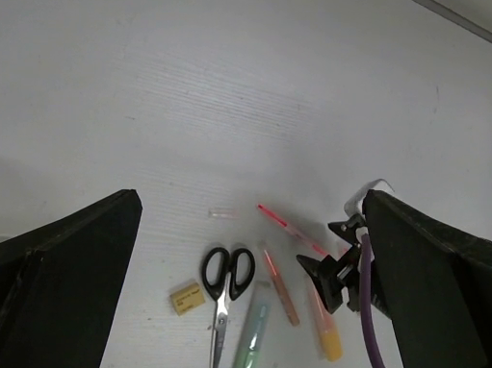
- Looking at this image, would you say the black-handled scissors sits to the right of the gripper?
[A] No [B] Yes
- A
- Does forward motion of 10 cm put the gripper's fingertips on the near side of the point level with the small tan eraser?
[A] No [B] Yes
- A
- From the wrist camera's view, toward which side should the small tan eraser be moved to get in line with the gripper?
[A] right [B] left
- A
